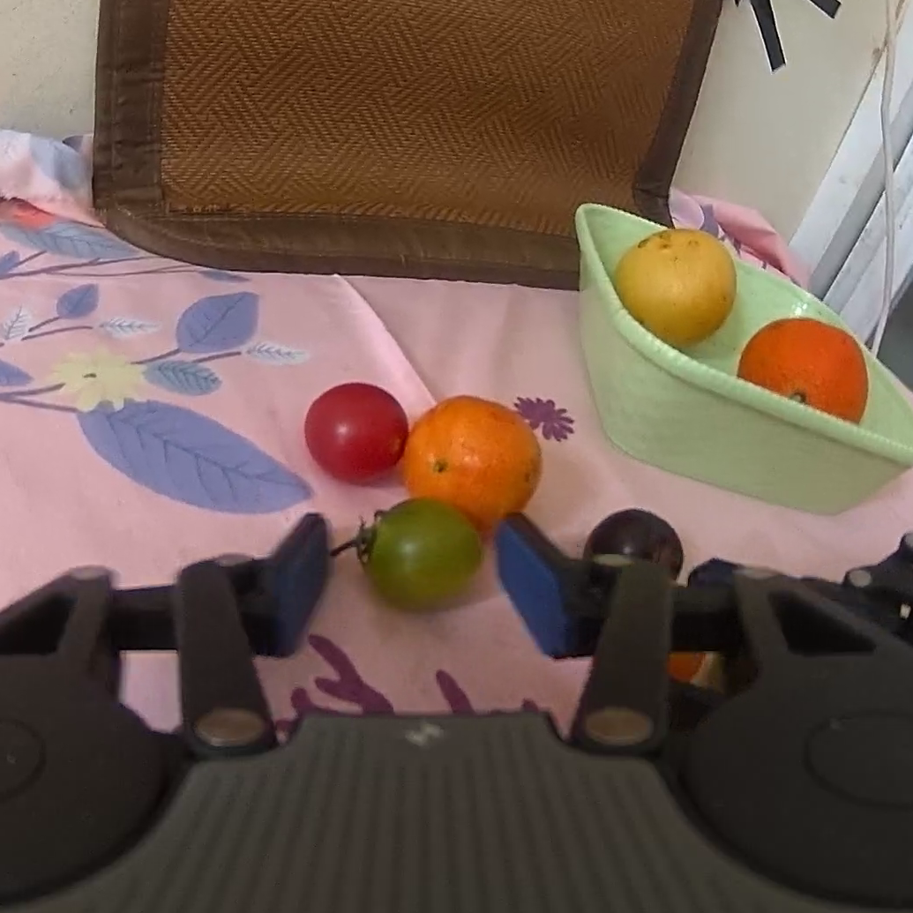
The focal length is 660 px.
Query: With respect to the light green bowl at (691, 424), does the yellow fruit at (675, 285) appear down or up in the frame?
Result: up
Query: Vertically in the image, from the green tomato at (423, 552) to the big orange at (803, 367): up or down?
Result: up
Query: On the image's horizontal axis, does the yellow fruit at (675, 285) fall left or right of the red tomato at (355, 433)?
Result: right
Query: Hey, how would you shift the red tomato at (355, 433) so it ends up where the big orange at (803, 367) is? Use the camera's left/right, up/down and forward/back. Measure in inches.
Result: 7.0 inches right, 0.8 inches up, 2.5 inches forward
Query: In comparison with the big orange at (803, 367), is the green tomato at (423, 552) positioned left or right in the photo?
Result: left
